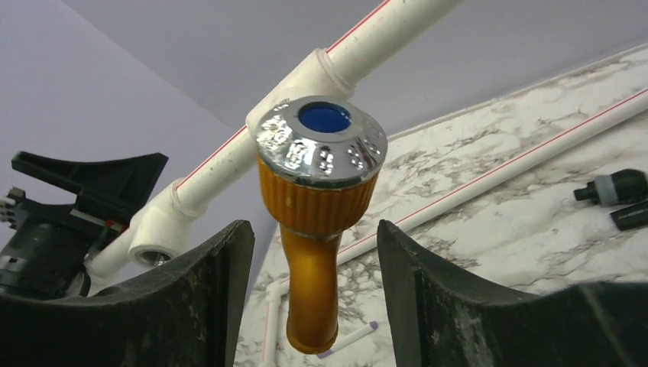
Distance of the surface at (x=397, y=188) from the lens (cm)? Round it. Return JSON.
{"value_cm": 67}
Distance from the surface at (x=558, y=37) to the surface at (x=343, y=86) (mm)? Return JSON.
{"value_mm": 519}
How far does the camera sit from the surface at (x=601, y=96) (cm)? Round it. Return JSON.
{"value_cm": 48}
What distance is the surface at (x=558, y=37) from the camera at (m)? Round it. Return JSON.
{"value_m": 0.52}
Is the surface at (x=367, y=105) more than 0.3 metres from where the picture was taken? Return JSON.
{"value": true}
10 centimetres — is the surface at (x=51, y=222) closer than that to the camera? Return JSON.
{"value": false}
